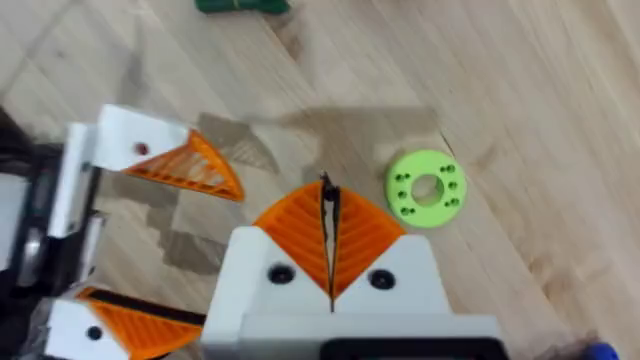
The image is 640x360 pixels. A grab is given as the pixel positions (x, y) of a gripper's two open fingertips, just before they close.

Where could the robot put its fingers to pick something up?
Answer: [[419, 183], [468, 200]]

